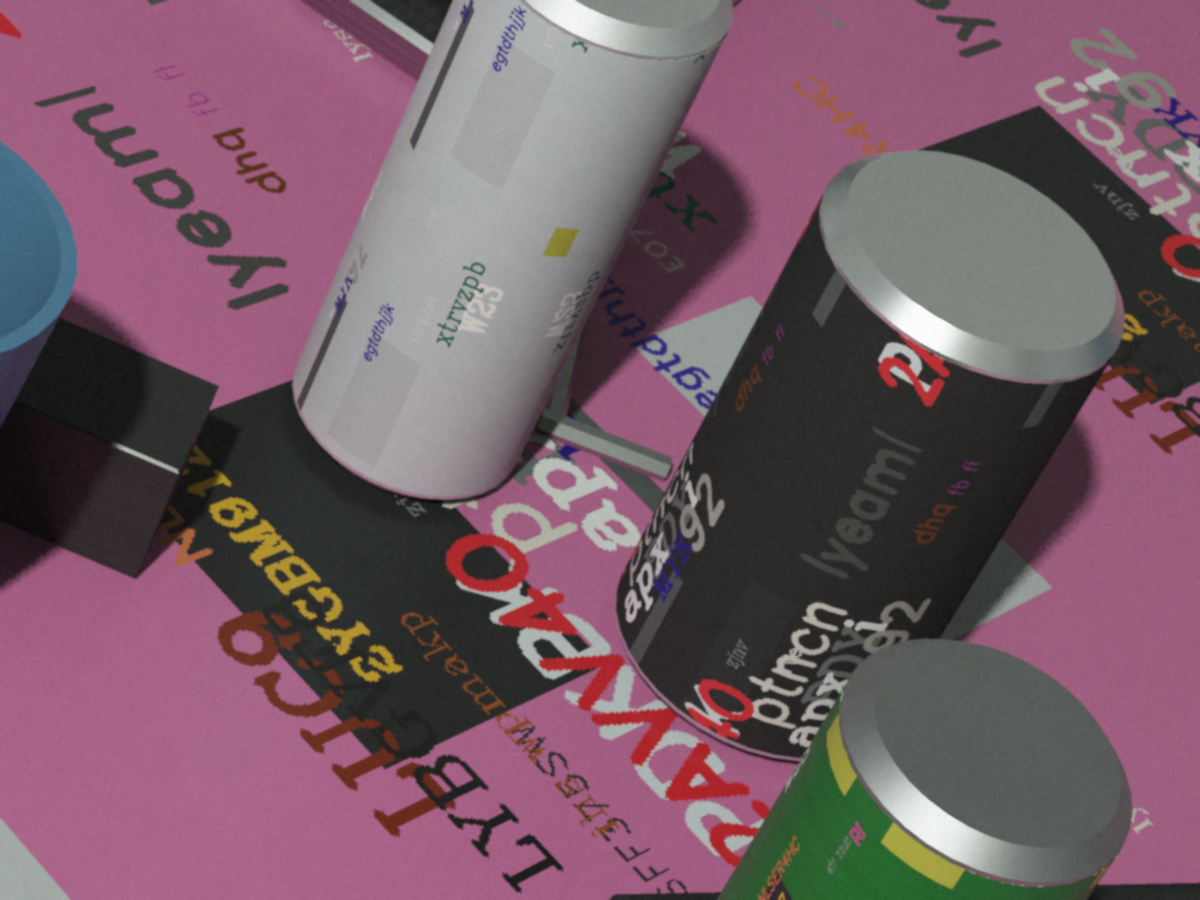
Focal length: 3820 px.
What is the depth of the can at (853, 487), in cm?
80.0
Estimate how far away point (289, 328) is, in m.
0.855
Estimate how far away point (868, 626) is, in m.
0.781
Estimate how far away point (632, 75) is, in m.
0.750
